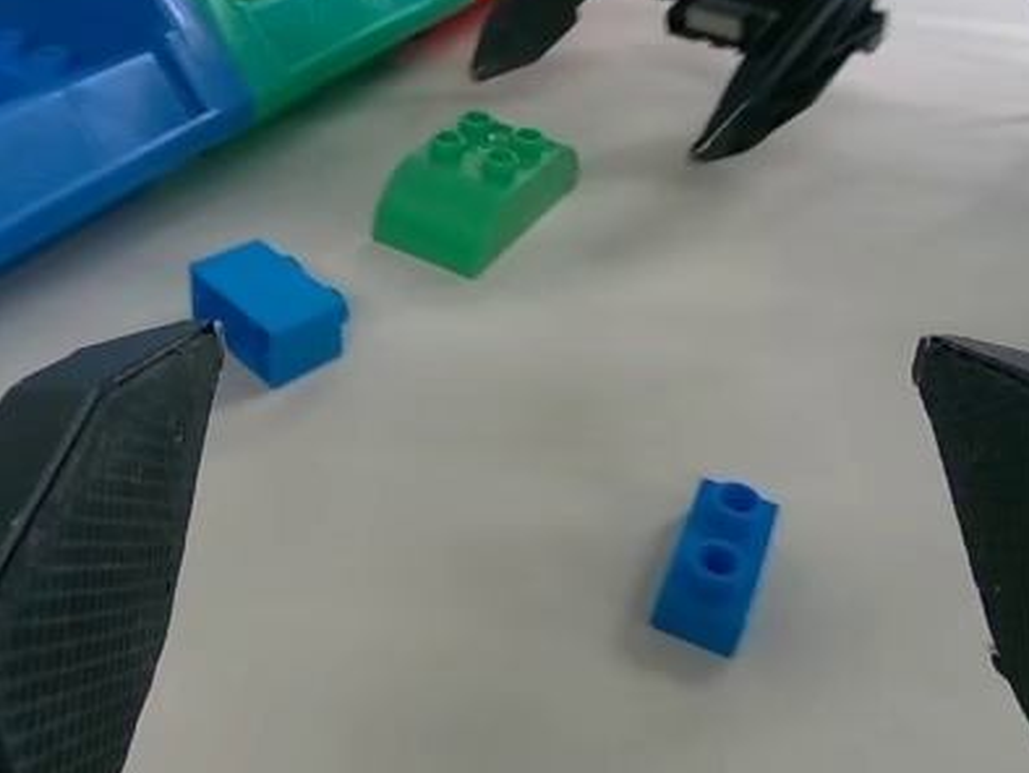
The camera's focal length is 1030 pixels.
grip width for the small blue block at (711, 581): 1.5 cm
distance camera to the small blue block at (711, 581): 17.0 cm
